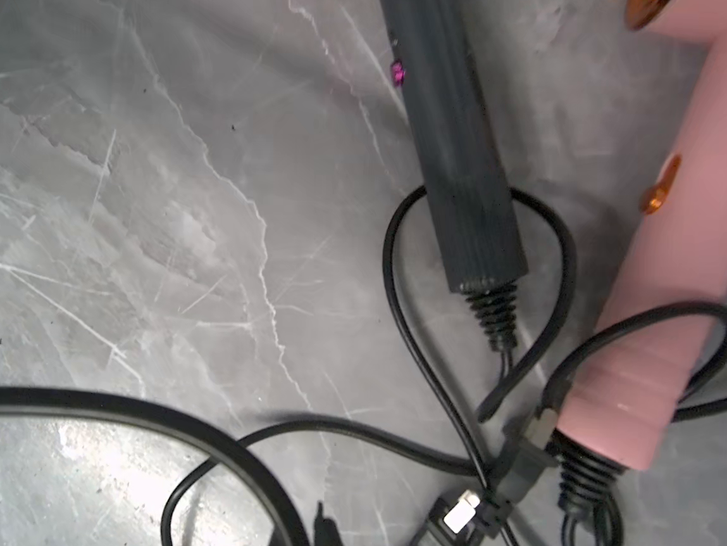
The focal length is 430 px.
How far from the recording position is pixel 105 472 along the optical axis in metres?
0.207

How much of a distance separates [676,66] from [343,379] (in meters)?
0.208

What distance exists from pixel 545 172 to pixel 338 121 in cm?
10.4

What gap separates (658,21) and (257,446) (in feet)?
0.811

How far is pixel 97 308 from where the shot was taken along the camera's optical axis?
21.6cm

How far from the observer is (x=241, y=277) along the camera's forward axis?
219 millimetres

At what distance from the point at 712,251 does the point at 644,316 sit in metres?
0.031

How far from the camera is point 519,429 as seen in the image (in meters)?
0.209

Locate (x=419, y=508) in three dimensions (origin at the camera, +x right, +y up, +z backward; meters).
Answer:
(0.026, -0.107, -0.209)

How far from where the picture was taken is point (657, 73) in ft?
0.763

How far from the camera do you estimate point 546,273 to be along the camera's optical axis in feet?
0.728

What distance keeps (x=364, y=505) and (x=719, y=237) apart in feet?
0.576

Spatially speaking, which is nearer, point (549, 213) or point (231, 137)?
point (549, 213)

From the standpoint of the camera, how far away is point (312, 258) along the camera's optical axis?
0.220 meters

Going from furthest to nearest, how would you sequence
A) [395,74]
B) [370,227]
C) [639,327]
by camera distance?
[370,227]
[395,74]
[639,327]

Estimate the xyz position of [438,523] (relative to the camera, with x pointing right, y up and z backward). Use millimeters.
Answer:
(34, -112, -205)

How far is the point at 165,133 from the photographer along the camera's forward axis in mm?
227

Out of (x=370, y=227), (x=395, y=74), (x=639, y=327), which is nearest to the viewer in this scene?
(x=639, y=327)

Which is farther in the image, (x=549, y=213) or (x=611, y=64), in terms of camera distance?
(x=611, y=64)

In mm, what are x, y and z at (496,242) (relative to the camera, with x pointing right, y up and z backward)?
(53, 11, -190)

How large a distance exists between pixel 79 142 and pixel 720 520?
363 mm

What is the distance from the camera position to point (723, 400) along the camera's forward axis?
0.207 m

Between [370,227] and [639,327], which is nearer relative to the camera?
[639,327]
